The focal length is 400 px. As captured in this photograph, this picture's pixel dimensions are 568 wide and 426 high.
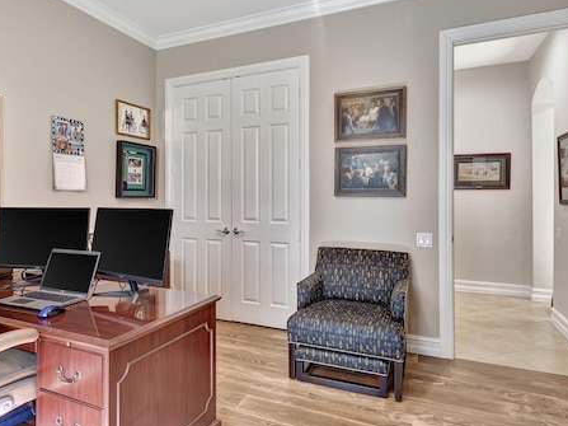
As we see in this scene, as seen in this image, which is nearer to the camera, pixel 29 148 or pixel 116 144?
pixel 29 148

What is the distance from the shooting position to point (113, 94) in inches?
144

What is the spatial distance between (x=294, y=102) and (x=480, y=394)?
8.80ft

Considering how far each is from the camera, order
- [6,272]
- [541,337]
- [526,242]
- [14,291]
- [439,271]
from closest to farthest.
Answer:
1. [14,291]
2. [6,272]
3. [439,271]
4. [541,337]
5. [526,242]

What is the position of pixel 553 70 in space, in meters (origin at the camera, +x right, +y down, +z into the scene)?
(2.85, -1.52, 4.41)

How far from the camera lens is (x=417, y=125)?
10.9ft

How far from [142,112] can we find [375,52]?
238cm

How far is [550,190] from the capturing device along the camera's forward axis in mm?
5133

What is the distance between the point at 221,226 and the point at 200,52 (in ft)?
6.05

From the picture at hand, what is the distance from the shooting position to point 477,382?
9.60 ft

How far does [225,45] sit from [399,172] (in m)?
2.14

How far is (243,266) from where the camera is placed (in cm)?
397

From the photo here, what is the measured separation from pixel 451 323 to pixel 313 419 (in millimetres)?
1504

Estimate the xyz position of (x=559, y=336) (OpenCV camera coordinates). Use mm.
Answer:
(2535, 1132, 3962)

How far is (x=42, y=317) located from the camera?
1.62m

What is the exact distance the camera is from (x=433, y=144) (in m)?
3.27

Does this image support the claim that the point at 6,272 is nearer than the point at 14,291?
No

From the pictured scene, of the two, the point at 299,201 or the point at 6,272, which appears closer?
the point at 6,272

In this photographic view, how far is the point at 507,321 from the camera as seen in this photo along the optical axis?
14.4ft

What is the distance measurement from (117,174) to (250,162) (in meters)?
1.31

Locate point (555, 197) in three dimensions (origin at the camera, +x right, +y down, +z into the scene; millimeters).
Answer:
(2849, -172, 4441)

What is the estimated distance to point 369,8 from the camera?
11.2 feet

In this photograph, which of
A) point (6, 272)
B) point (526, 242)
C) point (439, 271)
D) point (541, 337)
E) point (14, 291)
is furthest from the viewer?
point (526, 242)
